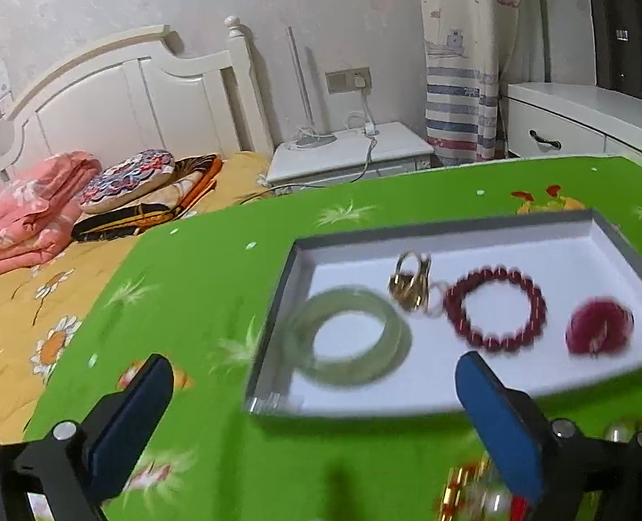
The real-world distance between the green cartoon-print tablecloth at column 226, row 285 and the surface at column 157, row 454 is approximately 6.8 in.
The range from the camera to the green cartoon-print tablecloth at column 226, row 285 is 12.6 in.
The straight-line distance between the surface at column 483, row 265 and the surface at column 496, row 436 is 8.4 in.
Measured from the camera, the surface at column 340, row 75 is 47.8 in away.
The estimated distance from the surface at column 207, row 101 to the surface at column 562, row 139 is 47.4 in.
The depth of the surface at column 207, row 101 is 47.5 in.
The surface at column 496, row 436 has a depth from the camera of 3.0 in.
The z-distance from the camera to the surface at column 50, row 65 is 40.9 in.
